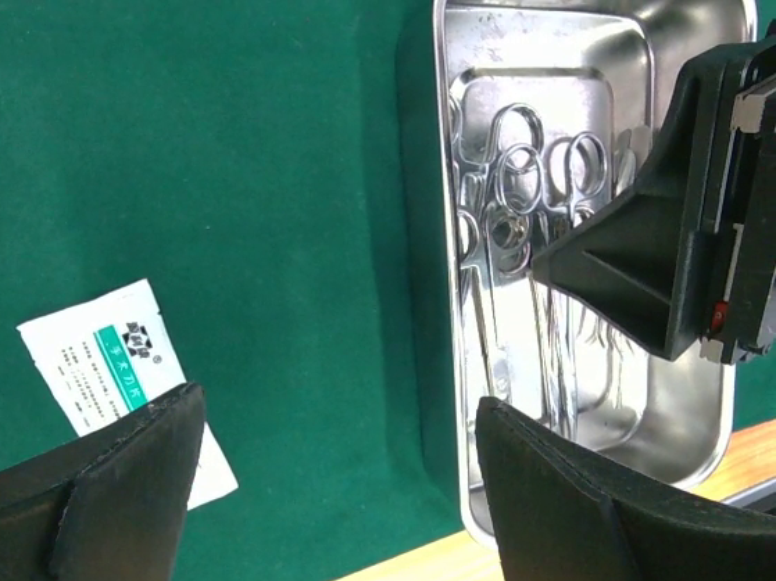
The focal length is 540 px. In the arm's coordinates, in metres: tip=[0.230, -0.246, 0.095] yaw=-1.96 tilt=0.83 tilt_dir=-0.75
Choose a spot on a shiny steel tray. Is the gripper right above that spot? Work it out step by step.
Shiny steel tray: pixel (596, 65)
Where the gripper would land: (270, 361)
Gap right in the image ≈ 0.156 m
Gap up in the image ≈ 0.139 m
Image right, in the arm's axes = (cos(yaw), sin(yaw)) = (cos(-1.96), sin(-1.96)) = (-0.379, -0.925)
Image up, in the arm's axes = (-sin(yaw), cos(yaw)) = (0.925, -0.379)
Move = gap right × image right + gap up × image up = 0.156 × (-0.379, -0.925) + 0.139 × (0.925, -0.379) = (0.069, -0.197) m
Goal = tip + move = (0.230, -0.246) + (0.069, -0.197) = (0.299, -0.443) m
Distance to move = √(0.069² + (-0.197)²) = 0.209 m
Lined up (within 0.02 m)? 0.209 ≥ 0.02, so no
